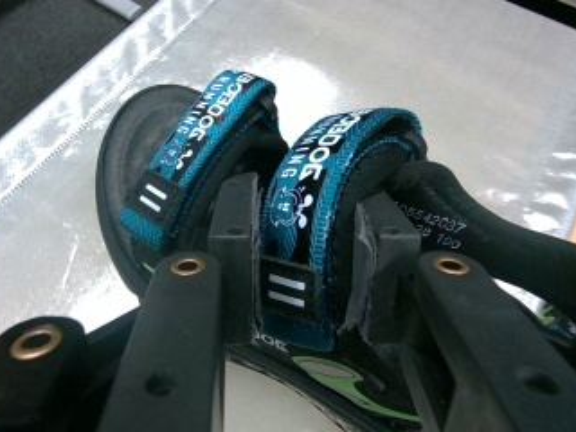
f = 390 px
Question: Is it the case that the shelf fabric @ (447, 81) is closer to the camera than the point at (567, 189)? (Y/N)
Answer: N

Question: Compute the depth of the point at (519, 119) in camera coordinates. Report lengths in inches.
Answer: 8.8 inches

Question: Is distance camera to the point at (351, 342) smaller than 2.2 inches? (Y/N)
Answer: N

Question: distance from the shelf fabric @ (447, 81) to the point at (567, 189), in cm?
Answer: 8.7 centimetres

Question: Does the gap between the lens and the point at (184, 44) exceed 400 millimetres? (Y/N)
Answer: N

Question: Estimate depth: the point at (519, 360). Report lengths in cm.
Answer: 5.5 centimetres

